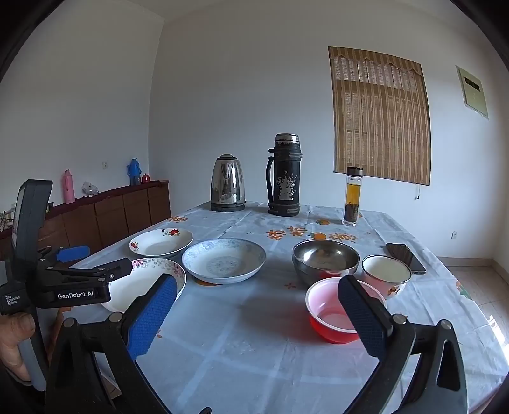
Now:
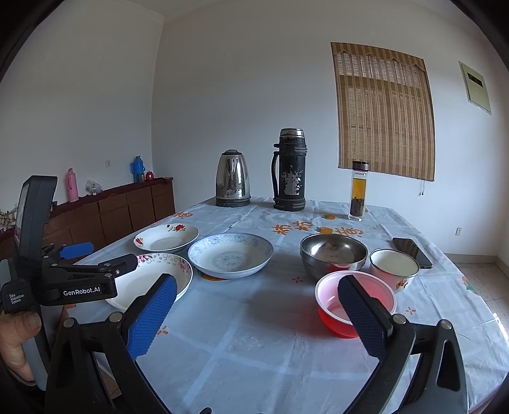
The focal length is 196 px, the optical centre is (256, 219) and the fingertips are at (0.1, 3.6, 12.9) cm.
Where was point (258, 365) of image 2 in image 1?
[250, 369]
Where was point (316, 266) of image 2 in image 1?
[308, 273]
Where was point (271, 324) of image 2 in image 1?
[263, 330]
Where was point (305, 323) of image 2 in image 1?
[296, 328]
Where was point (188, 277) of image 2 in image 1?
[181, 282]
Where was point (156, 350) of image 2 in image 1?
[154, 351]
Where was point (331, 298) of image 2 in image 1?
[321, 305]
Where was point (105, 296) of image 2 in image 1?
[99, 300]
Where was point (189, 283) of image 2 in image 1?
[183, 288]
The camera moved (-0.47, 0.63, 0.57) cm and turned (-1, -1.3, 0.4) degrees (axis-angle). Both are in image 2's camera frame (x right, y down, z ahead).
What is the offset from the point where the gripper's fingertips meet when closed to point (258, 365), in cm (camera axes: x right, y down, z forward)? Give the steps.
Same point in image 1: (250, 369)
Lens distortion: too large to triangulate
Estimated depth ≈ 17.8 cm
Right of the camera ≈ 0.3 cm
Down from the camera ≈ 16.7 cm
From the fingertips = (right, down, depth) - fingertips = (0.3, 16.7, 17.8) - (0.1, 3.6, 12.9) = (0.2, 13.1, 4.9) cm
If I closed now, would that point be between the fingertips? no
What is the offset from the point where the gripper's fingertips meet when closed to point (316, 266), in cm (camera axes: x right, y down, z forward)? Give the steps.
Same point in image 1: (308, 273)
Lens distortion: small
Corrected for the turn = (308, 273) rotated by (1, 1.3, -0.4) degrees = (313, 269)
Disparity in x = 313 - 316 = -3 px, too small to triangulate
Estimated depth ≈ 30.8 cm
Right of the camera ≈ 10.0 cm
Down from the camera ≈ 7.9 cm
From the fingertips = (right, down, depth) - fingertips = (10.0, 7.9, 30.8) - (0.1, 3.6, 12.9) = (9.9, 4.3, 17.9) cm
If I closed now, would that point be between the fingertips? no
